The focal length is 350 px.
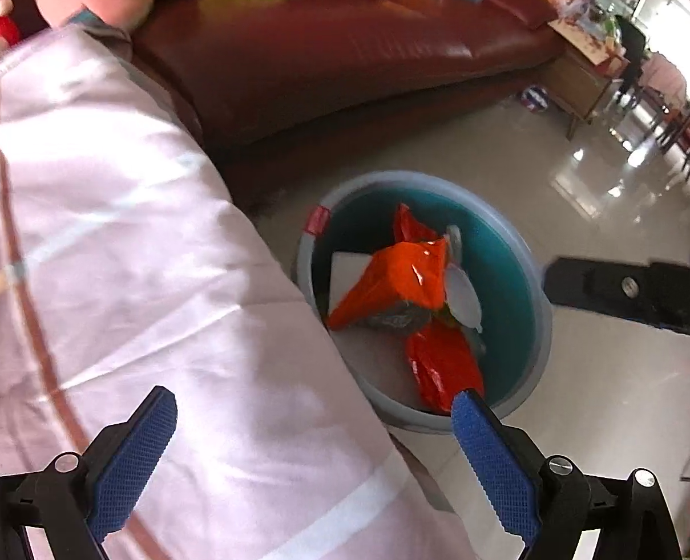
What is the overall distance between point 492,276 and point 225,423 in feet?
1.016

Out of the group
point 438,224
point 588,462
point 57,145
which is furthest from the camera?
point 588,462

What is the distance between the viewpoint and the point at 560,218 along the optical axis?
1096 mm

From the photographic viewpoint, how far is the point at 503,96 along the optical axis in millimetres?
1171

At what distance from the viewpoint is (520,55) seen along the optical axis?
97.1 cm

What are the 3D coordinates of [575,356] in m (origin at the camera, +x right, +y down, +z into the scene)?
(0.636, 0.196, 0.794)

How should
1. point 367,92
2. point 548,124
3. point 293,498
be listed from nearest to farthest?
point 293,498 → point 367,92 → point 548,124

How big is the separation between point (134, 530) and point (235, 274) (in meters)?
0.131

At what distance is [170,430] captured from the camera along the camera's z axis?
0.096 m

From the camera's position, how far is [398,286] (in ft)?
0.866

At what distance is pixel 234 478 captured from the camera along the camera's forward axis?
12.2cm

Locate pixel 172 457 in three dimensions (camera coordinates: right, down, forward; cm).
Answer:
(-7.2, 7.5, 12.1)

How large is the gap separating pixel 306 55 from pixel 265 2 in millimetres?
194

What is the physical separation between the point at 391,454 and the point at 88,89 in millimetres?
335

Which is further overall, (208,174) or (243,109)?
(243,109)

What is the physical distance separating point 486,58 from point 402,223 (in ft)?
2.766

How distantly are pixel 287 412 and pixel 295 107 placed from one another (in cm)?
48.4

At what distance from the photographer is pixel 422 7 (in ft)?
2.582

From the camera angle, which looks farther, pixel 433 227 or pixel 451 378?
pixel 433 227

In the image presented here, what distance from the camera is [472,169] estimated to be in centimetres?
107.8

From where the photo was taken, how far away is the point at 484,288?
364 millimetres

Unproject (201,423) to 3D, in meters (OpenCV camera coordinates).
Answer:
(-0.060, 0.060, 0.130)

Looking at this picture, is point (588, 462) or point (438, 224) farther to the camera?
point (588, 462)
